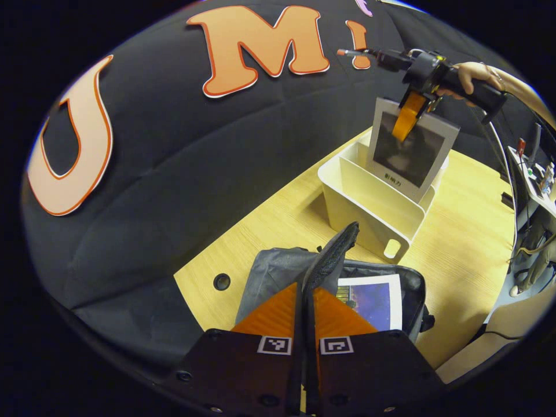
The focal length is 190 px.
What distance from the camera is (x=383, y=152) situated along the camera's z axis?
0.322m

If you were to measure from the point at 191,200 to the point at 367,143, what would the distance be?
0.452 meters

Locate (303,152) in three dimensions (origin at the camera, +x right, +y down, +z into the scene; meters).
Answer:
(0.081, -0.212, 0.586)

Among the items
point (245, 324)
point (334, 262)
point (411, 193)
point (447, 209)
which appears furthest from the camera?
point (447, 209)

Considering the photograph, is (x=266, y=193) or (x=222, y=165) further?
(x=266, y=193)

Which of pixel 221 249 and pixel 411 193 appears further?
pixel 221 249

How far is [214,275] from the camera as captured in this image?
1.582 ft

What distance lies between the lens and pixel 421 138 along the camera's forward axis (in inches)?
8.89

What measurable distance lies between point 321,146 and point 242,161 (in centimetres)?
32.3

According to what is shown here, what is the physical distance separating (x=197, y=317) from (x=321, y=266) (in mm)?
472

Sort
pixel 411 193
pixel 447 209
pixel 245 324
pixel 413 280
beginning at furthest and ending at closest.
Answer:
pixel 447 209, pixel 411 193, pixel 413 280, pixel 245 324

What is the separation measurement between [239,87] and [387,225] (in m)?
0.427

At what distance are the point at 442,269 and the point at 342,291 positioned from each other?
0.265m

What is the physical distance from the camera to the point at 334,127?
23.27 inches

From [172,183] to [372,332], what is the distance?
0.426 m

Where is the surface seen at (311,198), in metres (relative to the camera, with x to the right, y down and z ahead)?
(0.106, -0.035, 0.582)

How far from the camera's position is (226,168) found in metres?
0.433

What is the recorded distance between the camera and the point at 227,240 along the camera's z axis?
1.835 feet

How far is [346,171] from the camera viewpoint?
0.410 metres

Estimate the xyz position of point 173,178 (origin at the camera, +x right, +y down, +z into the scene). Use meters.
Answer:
(-0.229, -0.074, 0.352)

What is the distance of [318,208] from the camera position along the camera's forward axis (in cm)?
54.7

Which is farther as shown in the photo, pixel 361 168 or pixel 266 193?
pixel 266 193

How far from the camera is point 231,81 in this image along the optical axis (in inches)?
10.99
